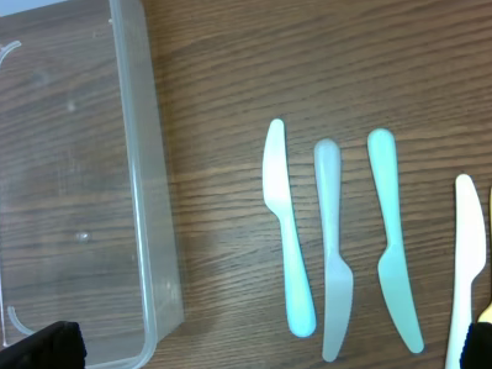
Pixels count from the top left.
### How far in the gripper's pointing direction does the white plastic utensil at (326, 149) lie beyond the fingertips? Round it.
about 25 cm

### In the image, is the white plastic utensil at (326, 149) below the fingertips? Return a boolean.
false

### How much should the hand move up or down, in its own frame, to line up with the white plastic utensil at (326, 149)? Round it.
3 cm down

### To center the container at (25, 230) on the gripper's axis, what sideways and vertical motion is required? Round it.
22 cm to the left, 10 cm down

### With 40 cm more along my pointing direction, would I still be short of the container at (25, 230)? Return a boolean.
false

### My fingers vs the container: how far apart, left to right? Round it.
22 cm to the left

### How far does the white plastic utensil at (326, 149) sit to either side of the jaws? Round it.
5 cm to the right

